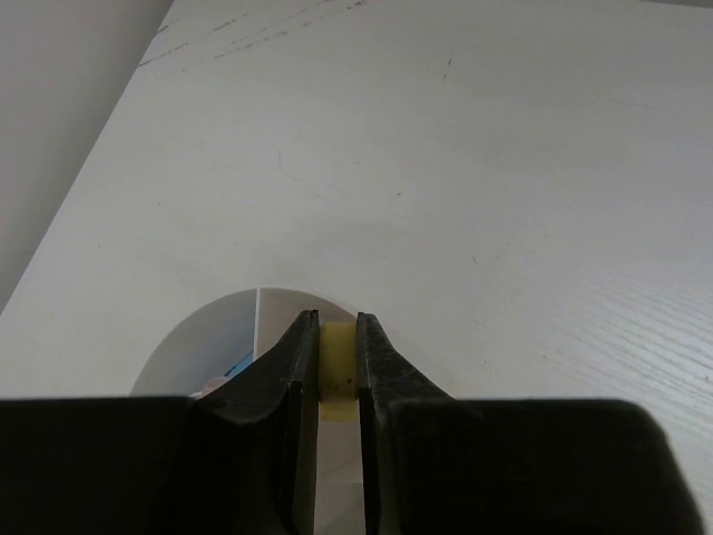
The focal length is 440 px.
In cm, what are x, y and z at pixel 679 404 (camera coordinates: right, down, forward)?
(14.7, 6.0, 19.9)

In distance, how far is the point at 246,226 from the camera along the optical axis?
0.31m

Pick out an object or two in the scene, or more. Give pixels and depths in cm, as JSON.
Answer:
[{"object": "round white cup", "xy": [207, 339], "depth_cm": 21.4}, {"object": "small pale yellow eraser cube", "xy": [337, 369], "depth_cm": 12.0}]

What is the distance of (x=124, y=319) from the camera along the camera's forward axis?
13.28 inches

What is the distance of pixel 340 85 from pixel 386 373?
27.3cm

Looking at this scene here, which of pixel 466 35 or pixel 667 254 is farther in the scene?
pixel 466 35

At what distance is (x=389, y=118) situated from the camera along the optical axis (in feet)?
0.96

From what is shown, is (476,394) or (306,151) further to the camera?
(306,151)

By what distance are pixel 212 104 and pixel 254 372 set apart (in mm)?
326

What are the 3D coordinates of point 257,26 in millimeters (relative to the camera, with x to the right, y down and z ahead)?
(-85, -206, 360)

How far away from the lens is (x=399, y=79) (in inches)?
11.66

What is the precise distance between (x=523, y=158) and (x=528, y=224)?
1.59 inches

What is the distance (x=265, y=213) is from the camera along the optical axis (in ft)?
1.02

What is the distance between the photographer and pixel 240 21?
0.37 meters

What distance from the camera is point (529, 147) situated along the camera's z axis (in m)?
0.25

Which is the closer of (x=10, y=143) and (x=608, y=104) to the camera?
(x=608, y=104)

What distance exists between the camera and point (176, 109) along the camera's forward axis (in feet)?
1.22

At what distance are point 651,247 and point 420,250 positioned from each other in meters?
0.12
